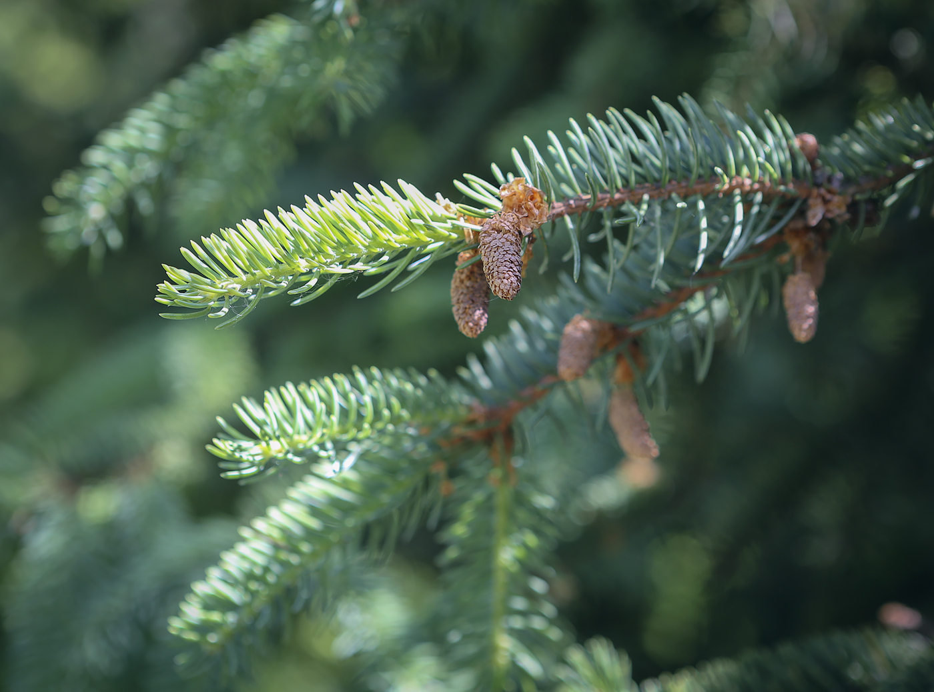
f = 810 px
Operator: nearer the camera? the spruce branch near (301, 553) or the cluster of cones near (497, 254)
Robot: the cluster of cones
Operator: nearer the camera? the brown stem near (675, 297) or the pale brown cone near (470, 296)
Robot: the pale brown cone
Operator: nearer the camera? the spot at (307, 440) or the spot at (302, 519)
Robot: the spot at (307, 440)
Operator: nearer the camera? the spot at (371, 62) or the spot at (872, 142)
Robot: the spot at (872, 142)
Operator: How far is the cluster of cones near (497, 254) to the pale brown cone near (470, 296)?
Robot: about 2.0 cm
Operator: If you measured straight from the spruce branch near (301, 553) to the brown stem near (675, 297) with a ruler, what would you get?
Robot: about 12.9 cm
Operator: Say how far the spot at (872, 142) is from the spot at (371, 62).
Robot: about 16.6 cm
